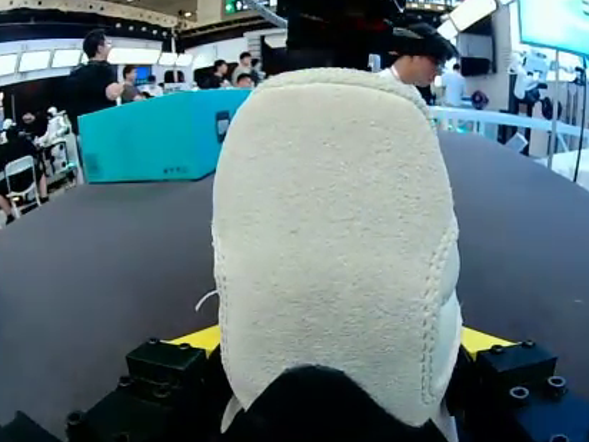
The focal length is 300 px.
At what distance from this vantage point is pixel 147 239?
0.274 meters

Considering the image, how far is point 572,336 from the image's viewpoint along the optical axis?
109 mm

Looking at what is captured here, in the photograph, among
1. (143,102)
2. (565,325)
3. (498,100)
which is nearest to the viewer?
(565,325)

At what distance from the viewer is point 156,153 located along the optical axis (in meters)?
0.455

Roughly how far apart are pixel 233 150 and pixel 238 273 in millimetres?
26

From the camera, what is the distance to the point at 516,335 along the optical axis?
0.126 m

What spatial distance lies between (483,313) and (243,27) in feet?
24.793

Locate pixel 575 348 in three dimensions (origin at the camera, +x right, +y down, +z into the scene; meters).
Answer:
(0.151, 0.075, 0.101)

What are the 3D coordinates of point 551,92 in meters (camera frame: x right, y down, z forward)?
(2.148, -1.118, 1.711)

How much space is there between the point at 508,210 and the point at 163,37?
8.348 metres

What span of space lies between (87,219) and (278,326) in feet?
1.275

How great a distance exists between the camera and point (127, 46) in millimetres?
5574

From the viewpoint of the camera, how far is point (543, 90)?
1.672m

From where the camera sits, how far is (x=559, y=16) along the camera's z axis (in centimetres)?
70.1

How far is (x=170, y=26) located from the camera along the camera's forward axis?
20.128 feet

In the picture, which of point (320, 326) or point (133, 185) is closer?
point (320, 326)

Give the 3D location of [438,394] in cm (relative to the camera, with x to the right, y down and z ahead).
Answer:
(3.2, 4.1, 5.7)

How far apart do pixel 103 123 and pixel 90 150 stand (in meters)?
0.072

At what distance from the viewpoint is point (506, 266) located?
0.186 meters

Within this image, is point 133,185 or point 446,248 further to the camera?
point 133,185

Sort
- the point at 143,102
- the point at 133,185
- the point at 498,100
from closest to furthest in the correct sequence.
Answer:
the point at 143,102
the point at 133,185
the point at 498,100

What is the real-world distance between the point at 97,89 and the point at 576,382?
2123 millimetres
